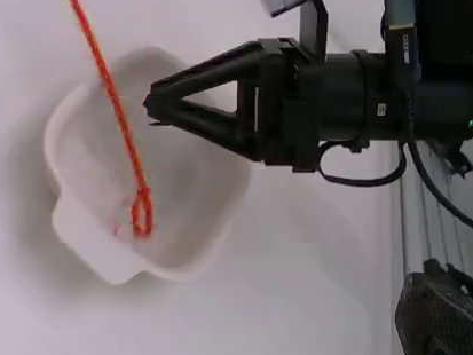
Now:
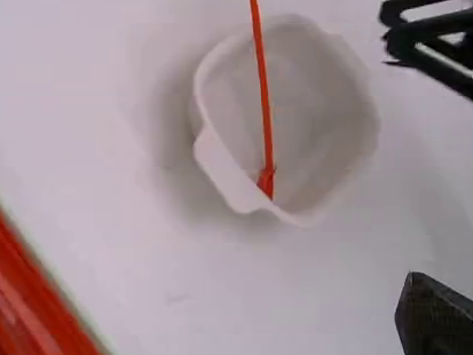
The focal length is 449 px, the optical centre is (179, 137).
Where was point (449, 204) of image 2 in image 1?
[321, 216]
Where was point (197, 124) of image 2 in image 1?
[56, 191]
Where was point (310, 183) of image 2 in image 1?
[190, 229]
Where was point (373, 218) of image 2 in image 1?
[256, 247]
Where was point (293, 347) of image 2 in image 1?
out of view
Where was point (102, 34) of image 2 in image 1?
out of view
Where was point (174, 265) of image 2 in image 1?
out of view
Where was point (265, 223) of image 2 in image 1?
[148, 282]
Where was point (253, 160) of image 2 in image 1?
[127, 216]
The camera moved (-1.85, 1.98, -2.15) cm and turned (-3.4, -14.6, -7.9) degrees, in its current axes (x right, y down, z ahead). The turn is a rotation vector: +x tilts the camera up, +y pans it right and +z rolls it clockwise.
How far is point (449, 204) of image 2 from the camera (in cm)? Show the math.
In image 1: (321, 216)
Lens distortion: small
Corrected for the turn = (321, 216) rotated by (3.4, 14.6, 7.9) degrees = (446, 226)
Disparity in y = 226 - 204 = 22 px
Pixels from centre = 226 - 137 = 89 px
Depth = (focal length × move down - pixels from centre × move ahead) / disparity = (449 × 1.98 - 89 × (-2.15)) / 22 = (889.02 - (-191.35)) / 22 = 1080.37 / 22 = 49.1 cm
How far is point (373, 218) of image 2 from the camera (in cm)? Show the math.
In image 1: (256, 247)
Lens distortion: small
Corrected for the turn = (256, 247) rotated by (3.4, 14.6, 7.9) degrees = (364, 245)
Disparity in y = 245 - 218 = 27 px
Pixels from centre = 245 - 137 = 108 px
Depth = (focal length × move down - pixels from centre × move ahead) / disparity = (449 × 1.98 - 108 × (-2.15)) / 27 = (889.02 - (-232.2)) / 27 = 1121.22 / 27 = 41.5 cm
